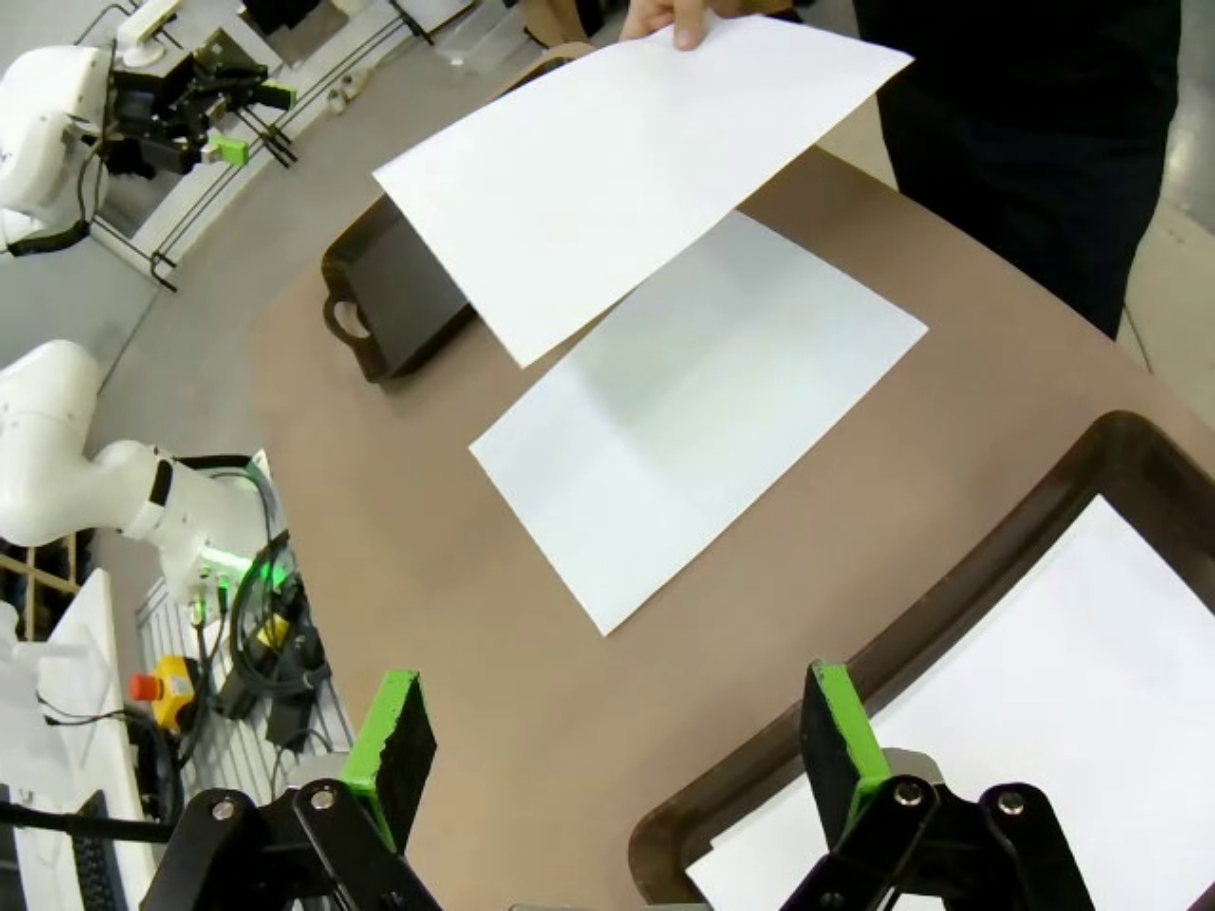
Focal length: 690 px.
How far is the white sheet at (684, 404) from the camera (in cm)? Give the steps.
True span: about 29.4 cm
Edge pixels: (537, 544), (831, 267)
Span in the image = sqrt((831 - 537)^2 + (544 - 267)^2) = 404 px
Distance from the camera = focal length * true span / span in the image = 690 * 29.4 / 404 = 50.2 cm
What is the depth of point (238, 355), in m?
2.625
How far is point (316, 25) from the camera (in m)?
3.101
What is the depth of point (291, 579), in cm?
78.3
